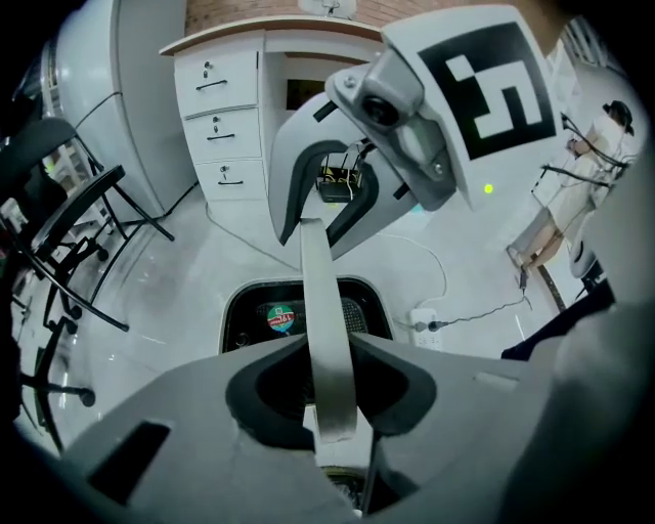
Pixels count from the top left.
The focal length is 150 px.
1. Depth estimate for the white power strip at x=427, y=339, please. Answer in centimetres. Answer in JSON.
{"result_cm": 43.4}
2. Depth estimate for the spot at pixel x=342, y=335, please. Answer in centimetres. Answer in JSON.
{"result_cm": 8.9}
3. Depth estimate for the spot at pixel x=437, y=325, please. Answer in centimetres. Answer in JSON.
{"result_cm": 42.7}
